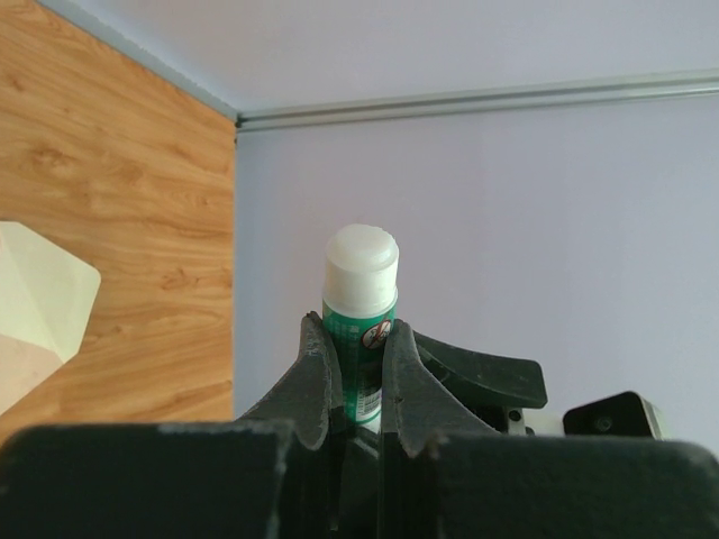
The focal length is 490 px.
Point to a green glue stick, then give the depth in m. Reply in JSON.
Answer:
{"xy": [362, 294], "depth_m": 0.113}

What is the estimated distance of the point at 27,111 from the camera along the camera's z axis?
47.6 centimetres

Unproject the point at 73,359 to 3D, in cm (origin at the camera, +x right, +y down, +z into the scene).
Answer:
(-30.8, 9.8, 52.4)

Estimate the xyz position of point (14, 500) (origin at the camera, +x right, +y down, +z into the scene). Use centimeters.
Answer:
(-2.2, 1.5, 3.1)

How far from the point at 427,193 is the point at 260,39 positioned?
35.6cm

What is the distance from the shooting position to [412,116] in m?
0.832

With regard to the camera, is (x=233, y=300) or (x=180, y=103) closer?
(x=180, y=103)

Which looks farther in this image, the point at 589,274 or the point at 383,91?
the point at 383,91

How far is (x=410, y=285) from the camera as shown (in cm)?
83.1

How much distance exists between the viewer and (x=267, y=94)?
2.690 feet

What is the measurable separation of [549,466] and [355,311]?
85 mm

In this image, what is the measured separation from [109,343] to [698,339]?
81.1cm

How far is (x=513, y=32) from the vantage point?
0.611 m

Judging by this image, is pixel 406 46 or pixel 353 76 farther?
pixel 353 76

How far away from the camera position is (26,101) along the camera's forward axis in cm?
47.4

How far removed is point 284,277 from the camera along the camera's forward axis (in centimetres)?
89.6

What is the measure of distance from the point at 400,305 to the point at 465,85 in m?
0.377

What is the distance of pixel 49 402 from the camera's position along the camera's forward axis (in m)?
0.496
